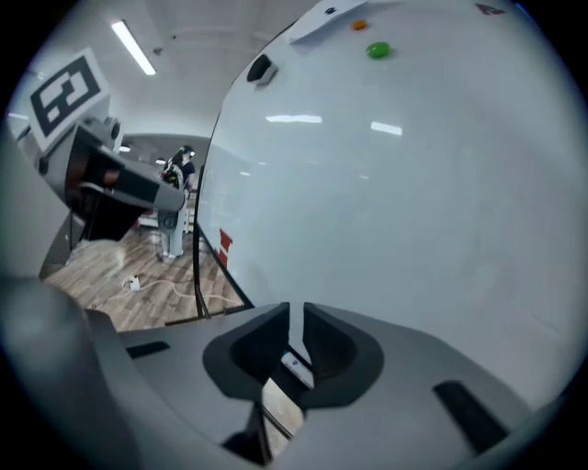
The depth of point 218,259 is 375 millimeters.
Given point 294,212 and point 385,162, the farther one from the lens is point 294,212.
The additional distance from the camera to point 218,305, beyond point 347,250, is 1115 millimeters.
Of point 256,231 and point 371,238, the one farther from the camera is point 256,231.
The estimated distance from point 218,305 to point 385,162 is 1651 millimeters.
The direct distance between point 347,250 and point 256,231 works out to 152 millimeters.
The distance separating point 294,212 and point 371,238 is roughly 90 millimeters.
